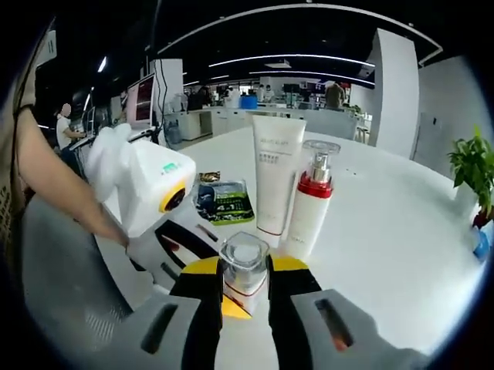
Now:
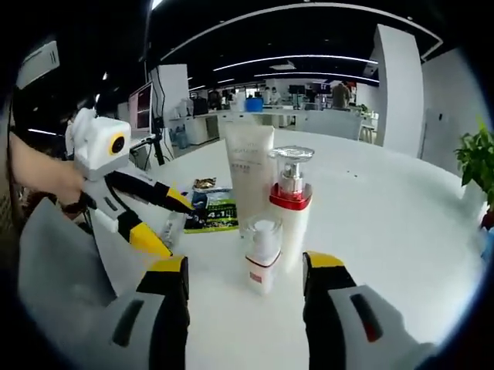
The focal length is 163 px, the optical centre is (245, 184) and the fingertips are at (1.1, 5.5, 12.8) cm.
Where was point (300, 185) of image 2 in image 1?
[326, 175]
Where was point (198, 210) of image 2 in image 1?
[206, 203]
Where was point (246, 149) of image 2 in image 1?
[276, 140]
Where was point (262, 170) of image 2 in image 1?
[291, 161]
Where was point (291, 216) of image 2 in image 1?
[316, 204]
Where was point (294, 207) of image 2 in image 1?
[321, 195]
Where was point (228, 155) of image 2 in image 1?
[254, 145]
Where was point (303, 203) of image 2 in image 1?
[329, 192]
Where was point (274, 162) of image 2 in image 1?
[304, 153]
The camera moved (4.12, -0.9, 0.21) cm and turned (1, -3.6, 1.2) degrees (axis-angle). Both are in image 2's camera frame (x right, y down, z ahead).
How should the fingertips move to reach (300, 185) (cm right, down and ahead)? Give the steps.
In image 1: (326, 175)
Lens distortion: too large to triangulate
Estimated depth ≈ 13.9 cm
Right of the camera ≈ 4.9 cm
Down from the camera ≈ 0.1 cm
Offset = (right, down, depth) - fingertips = (4.9, 0.1, 13.9) - (1.1, 5.5, 12.8) = (3.8, -5.4, 1.1) cm
Would closing now pinch that exact spot? no
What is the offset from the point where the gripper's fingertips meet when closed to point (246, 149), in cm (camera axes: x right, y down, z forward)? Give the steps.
In image 1: (276, 140)
Lens distortion: small
Corrected for the turn = (276, 140) rotated by (-1, 3.6, -1.2) degrees = (286, 142)
Shift in x = 286 - 246 = 40 px
Pixels from centre = 286 - 245 = 41 px
Depth = (focal length × move right - pixels from centre × move ahead) / shift = (163 × 4.12 - 41 × 0.21) / 40 = (671.56 - 8.61) / 40 = 662.95 / 40 = 16.6 cm
Right of the camera = (x - centre x) × depth / focal length = (246 - 245) × 16.6 / 163 = 0.1 cm
Down from the camera = (y - centre y) × depth / focal length = (149 - 184) × 16.6 / 163 = -3.6 cm
Offset = (right, down, depth) - fingertips = (0.1, -3.6, 16.6) - (1.1, 5.5, 12.8) = (-1.0, -9.1, 3.8) cm
Would closing now pinch that exact spot? no
